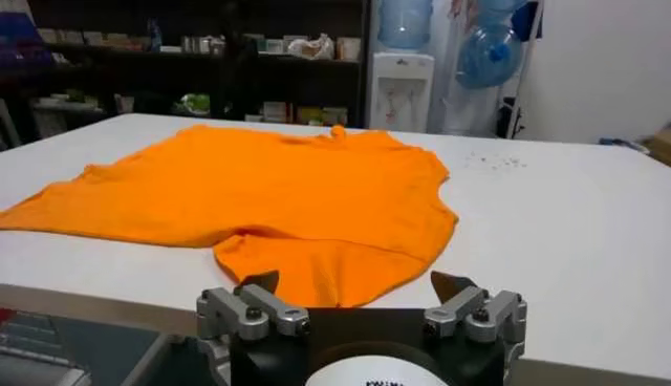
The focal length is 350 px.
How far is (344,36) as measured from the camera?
196.7 cm

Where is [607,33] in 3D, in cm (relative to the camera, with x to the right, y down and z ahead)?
(140.1, -85.4, 179.7)

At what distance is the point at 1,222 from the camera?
39.3 centimetres

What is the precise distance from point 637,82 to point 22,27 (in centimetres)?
346.5

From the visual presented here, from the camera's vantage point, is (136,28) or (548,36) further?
(136,28)

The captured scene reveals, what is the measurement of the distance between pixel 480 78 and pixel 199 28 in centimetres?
161.1

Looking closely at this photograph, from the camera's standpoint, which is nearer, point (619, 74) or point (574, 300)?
point (574, 300)

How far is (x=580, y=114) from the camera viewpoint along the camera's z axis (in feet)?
6.490

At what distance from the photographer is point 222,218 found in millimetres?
411

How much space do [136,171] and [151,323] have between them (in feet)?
1.047

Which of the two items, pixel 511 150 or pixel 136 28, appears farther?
pixel 136 28

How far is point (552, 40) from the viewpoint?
1846 mm

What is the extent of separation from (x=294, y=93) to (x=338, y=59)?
38.5 cm

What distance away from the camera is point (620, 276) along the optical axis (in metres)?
0.350

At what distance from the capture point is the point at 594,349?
0.267m

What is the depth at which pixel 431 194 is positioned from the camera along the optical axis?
492mm

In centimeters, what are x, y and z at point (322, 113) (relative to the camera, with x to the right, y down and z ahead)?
(-10.0, -48.9, 205.0)

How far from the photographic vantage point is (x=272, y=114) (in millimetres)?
2086

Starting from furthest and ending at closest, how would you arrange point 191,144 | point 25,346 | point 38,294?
1. point 25,346
2. point 191,144
3. point 38,294

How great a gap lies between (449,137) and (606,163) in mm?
291

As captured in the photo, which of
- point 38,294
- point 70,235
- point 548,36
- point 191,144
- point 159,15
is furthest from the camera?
point 159,15

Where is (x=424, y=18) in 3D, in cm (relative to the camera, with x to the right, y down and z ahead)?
(40.6, -85.3, 165.2)

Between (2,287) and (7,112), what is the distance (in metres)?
2.474
